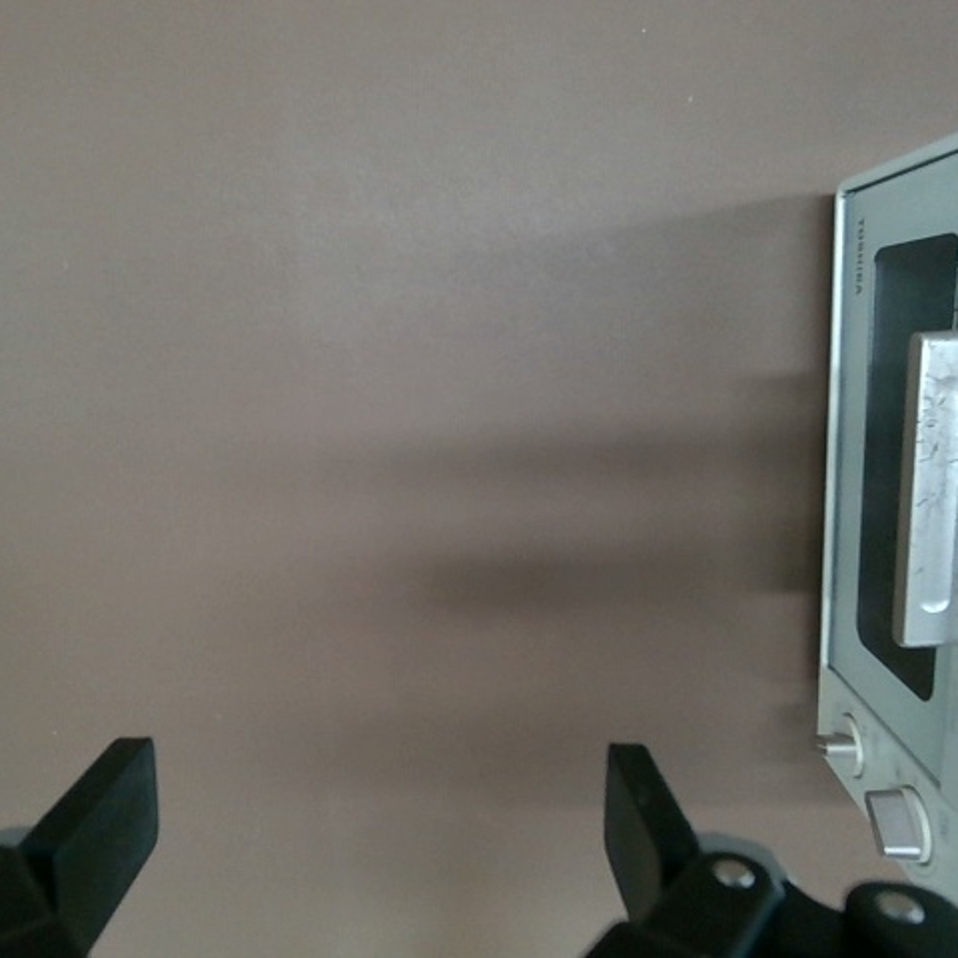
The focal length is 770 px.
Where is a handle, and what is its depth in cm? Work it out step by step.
Pixel: (947, 360)
Edge pixels: (927, 644), (953, 332)
Span in pixels = sqrt((953 - 927)**2 + (644 - 332)**2) = 313 px
Real span ~ 13.3 cm
Distance from the camera = focal length * real span / span in pixels = 770 * 13.3 / 313 = 32.7 cm
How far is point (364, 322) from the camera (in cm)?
50.9
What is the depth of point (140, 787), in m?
0.132
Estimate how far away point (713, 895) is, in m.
0.092
